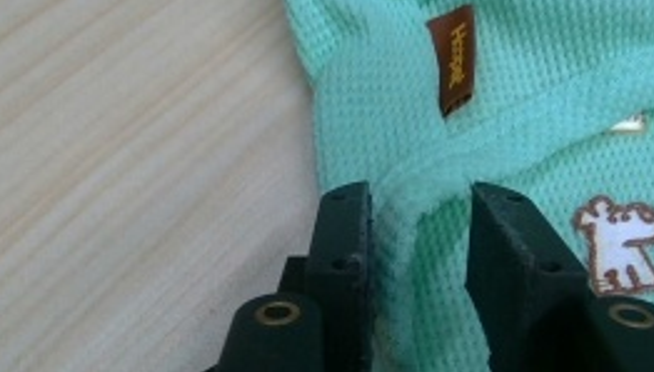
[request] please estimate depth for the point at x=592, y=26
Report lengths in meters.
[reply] 0.126 m.
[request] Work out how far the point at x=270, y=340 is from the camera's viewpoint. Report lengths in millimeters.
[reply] 66 mm.
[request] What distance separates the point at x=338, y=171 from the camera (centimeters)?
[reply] 11.4 cm.
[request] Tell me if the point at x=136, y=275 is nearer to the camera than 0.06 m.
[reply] No.
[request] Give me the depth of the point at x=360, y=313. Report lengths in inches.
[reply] 3.0 in.
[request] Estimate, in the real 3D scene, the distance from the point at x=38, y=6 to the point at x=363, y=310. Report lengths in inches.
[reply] 5.7 in.
